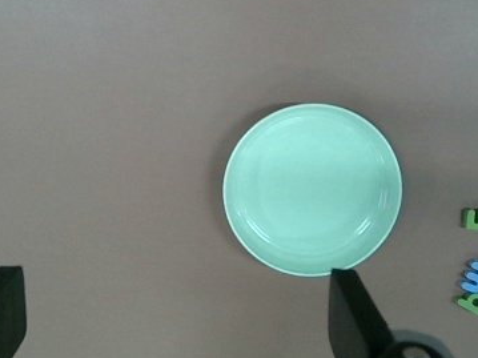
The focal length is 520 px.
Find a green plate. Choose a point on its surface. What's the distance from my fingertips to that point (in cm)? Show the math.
Where the fingertips would meet: pixel (176, 297), depth ≈ 16.4 cm
Green plate: pixel (313, 186), depth ≈ 60.2 cm
Ahead = object depth - fingertip depth = 60.2 - 16.4 = 43.8 cm
Right of the fingertips ≈ 13.2 cm
Down from the fingertips ≈ 3.6 cm
Straight-line distance = √(ahead² + right² + down²) = √(43.8² + 13.2² + 3.6²) = 45.9 cm
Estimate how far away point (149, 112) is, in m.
0.60
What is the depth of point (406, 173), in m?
0.60
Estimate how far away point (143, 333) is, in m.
0.63
